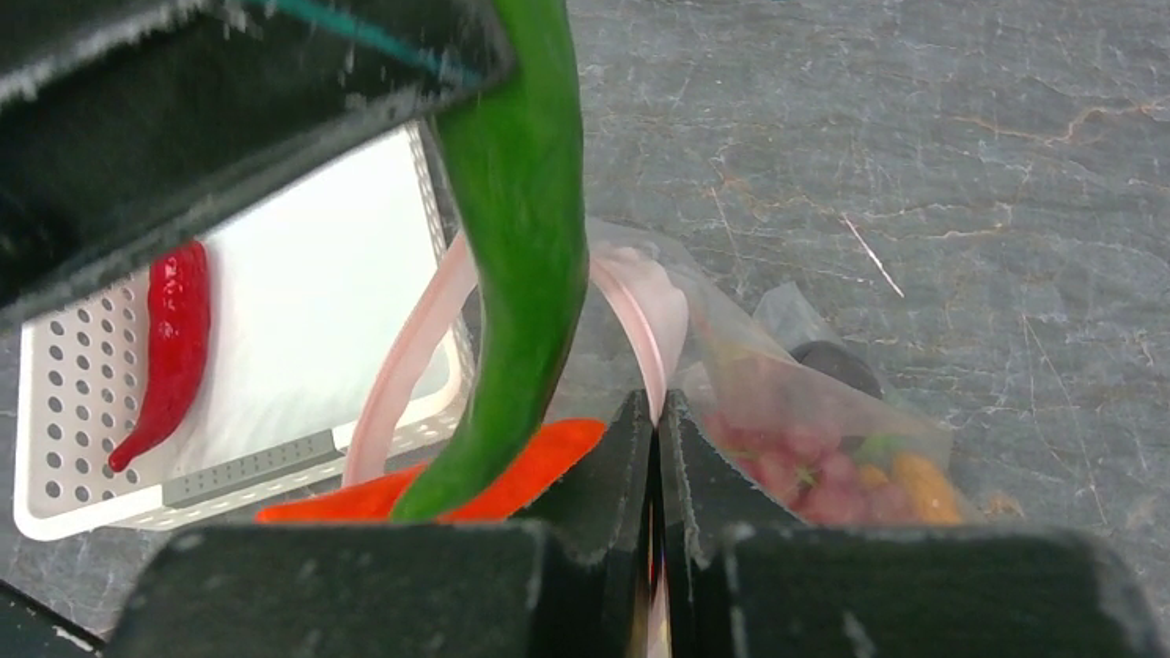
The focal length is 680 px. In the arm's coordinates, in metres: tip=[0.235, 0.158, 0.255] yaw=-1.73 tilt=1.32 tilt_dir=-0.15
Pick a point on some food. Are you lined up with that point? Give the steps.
Food: at (178, 274)
Going straight down, the gripper lands at: (676, 542)
Gap right in the picture ~ -0.312 m
Gap up in the picture ~ 0.159 m
Picture right, in the arm's axes = (cos(yaw), sin(yaw)) = (cos(-1.73), sin(-1.73)) = (-0.159, -0.987)
Picture up, in the arm's axes = (-sin(yaw), cos(yaw)) = (0.987, -0.159)
Move = gap right * picture right + gap up * picture up = -0.312 * (-0.159, -0.987) + 0.159 * (0.987, -0.159) = (0.207, 0.283) m
New position = tip + move = (0.235, 0.158) + (0.207, 0.283) = (0.442, 0.441) m
Length of the move = sqrt(0.207**2 + 0.283**2) = 0.351 m
Lined up (within 0.02 m)? 0.351 >= 0.02, so no
